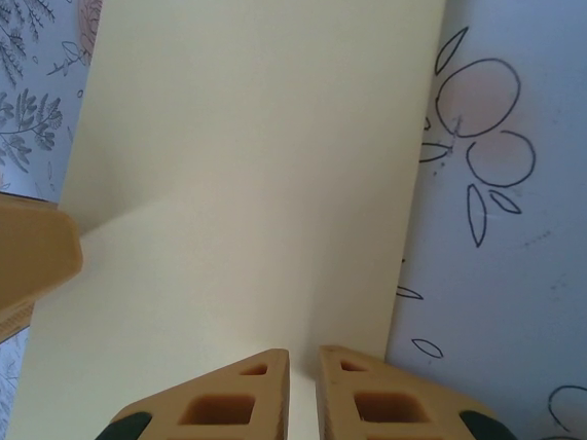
Need depth of the point at (x=333, y=203) from the camera. (in mm) No need to be exact. Return JSON.

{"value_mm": 79}

Looking at this photo, what's the depth of the point at (x=99, y=410)? (in mm) No need to be exact. Return JSON.

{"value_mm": 116}

how far away is the point at (x=533, y=222) from the camera in this shot
(in mm) No need to be exact. Return JSON.

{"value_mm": 61}

Depth estimate for the point at (x=368, y=12), please. (in mm) No need to be exact. Return JSON.

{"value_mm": 68}

Report the depth value at the point at (x=473, y=203). (in mm) No need to be exact. Return JSON.

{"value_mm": 66}

Next, the distance between the point at (x=473, y=203) and the point at (x=333, y=203). (in mm) No need to be exact. Return JSON.

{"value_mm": 26}

What's the distance to the point at (x=411, y=26) from the camera position? (in mm) No need to be exact. Return JSON.

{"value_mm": 65}

Camera distance of the point at (x=374, y=106)? (in mm) No need to be exact. Return JSON.

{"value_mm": 71}

